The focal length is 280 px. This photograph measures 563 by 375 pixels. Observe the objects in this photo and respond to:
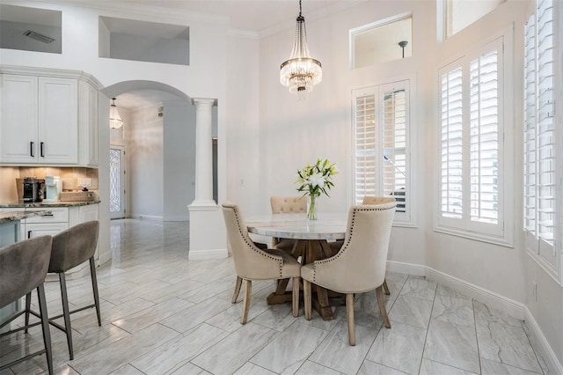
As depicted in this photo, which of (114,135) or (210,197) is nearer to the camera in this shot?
(210,197)

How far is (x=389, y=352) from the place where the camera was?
1896 millimetres

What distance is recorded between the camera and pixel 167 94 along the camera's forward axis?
798 centimetres

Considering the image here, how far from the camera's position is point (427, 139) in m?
3.38

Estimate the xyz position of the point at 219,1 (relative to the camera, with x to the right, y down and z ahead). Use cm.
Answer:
(-88, -265, 402)

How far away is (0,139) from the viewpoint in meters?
3.40

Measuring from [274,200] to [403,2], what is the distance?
2.99 m

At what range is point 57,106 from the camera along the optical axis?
3.55 meters

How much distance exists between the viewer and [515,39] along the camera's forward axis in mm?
2396

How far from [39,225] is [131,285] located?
4.27 ft

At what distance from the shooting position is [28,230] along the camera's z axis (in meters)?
3.24

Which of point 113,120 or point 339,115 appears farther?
point 113,120

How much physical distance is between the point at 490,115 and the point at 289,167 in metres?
2.71

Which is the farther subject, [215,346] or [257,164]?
[257,164]

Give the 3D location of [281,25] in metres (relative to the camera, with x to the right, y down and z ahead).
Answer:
(-0.01, -2.62, 4.57)

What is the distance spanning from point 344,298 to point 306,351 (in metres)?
1.00

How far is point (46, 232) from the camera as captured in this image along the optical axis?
3.30 meters

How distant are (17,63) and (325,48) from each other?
13.6ft

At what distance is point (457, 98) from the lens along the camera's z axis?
296cm

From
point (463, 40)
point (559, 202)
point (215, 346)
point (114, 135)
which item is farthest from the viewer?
point (114, 135)

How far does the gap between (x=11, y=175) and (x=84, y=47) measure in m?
1.95

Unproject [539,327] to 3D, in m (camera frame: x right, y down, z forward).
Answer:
(1.84, 0.99, 2.00)

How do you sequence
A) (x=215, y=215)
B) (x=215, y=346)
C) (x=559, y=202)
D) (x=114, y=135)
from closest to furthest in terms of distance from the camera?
(x=559, y=202), (x=215, y=346), (x=215, y=215), (x=114, y=135)
